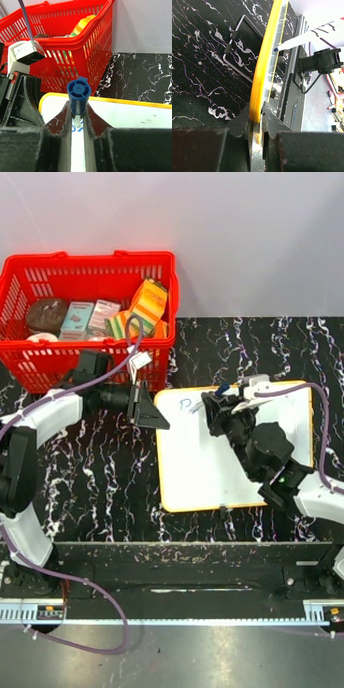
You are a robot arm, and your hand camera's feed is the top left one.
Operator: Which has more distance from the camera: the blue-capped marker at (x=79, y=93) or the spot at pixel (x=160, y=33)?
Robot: The spot at pixel (x=160, y=33) is farther.
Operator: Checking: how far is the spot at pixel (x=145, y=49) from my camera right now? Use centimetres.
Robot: Estimated at 56.9 centimetres.
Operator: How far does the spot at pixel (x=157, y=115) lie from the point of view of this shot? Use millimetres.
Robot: That's 173 millimetres.
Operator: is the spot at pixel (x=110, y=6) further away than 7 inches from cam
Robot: Yes.
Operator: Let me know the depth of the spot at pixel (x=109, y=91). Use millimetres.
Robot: Depth: 478 millimetres.
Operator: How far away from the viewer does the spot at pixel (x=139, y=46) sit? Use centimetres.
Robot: The depth is 56.9 centimetres.
